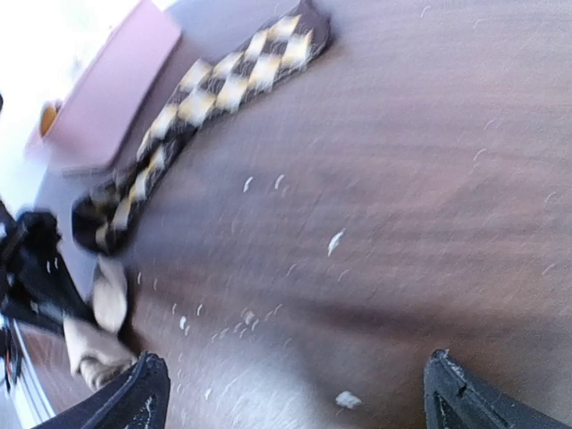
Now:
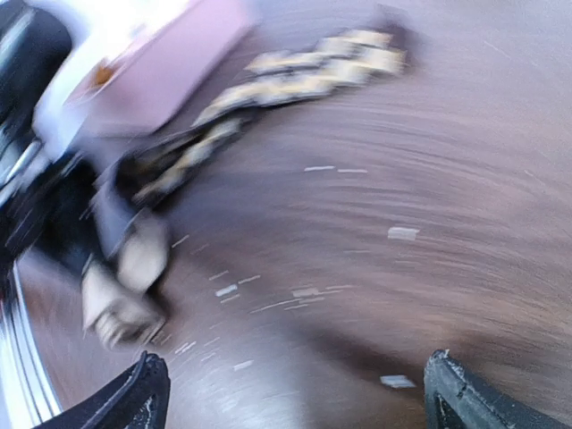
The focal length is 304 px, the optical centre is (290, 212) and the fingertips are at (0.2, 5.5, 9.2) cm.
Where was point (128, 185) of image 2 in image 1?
[87, 227]
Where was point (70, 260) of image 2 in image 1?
[49, 312]
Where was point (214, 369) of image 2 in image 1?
[188, 398]
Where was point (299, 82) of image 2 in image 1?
[226, 90]
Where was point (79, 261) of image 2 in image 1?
[57, 311]
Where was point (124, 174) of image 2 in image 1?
[83, 216]
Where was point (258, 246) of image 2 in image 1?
[205, 274]
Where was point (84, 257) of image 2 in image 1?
[59, 307]
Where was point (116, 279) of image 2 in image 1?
[94, 322]
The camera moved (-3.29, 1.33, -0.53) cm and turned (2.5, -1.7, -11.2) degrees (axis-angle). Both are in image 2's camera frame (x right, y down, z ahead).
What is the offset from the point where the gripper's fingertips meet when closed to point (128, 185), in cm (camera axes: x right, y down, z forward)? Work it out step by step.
Match in image 1: (87, 227)
Lens distortion: too large to triangulate
Estimated depth ≈ 25.1 cm
Right of the camera ≈ -14.9 cm
Down from the camera ≈ -2.5 cm
Offset = (right, down, depth) - fingertips = (-14.9, -2.5, 25.1) - (0.2, 5.5, 9.2) = (-15.1, -8.0, 15.9) cm
Is that point where the fingertips would close? no
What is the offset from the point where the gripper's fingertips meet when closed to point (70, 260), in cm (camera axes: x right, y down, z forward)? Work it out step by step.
Match in image 1: (49, 312)
Lens distortion: too large to triangulate
Estimated depth ≈ 17.4 cm
Right of the camera ≈ -15.6 cm
Down from the camera ≈ 3.4 cm
Offset = (right, down, depth) - fingertips = (-15.6, 3.4, 17.4) - (0.2, 5.5, 9.2) = (-15.8, -2.1, 8.2) cm
Is that point where the fingertips would close? no
